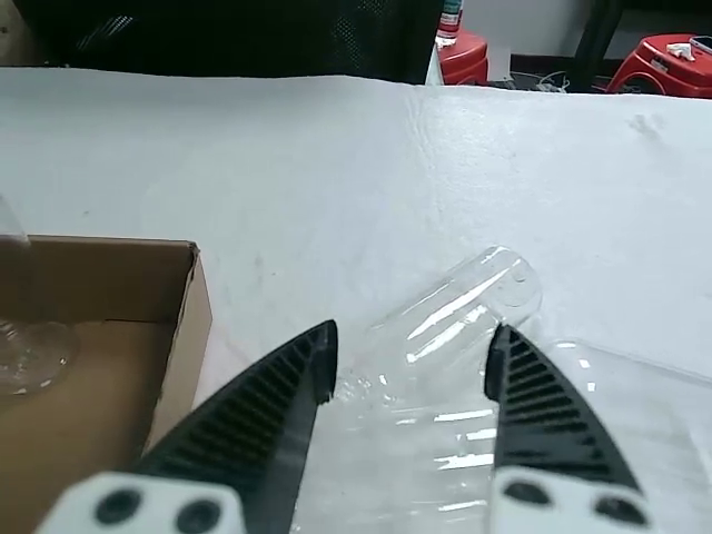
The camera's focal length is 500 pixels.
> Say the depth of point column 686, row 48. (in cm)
~137.0 cm
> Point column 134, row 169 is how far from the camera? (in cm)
~31.7 cm
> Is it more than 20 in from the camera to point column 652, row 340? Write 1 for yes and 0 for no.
0
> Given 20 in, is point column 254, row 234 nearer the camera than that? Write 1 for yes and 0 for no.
1
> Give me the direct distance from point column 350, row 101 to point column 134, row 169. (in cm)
~17.1 cm
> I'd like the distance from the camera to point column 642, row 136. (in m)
~0.401 m
